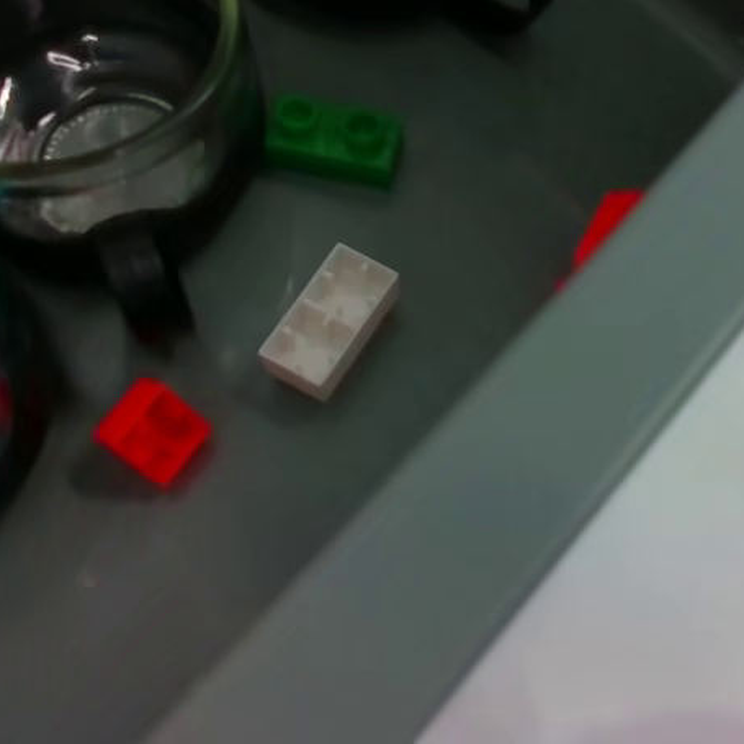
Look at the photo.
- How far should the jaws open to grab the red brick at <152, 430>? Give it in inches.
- 0.8 in
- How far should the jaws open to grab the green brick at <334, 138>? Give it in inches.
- 0.7 in
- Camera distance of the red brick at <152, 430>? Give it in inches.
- 8.0 in
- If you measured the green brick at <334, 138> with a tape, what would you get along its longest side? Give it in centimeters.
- 3.2 cm
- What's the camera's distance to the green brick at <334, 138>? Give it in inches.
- 9.5 in
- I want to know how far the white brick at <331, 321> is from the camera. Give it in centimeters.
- 21.8 cm
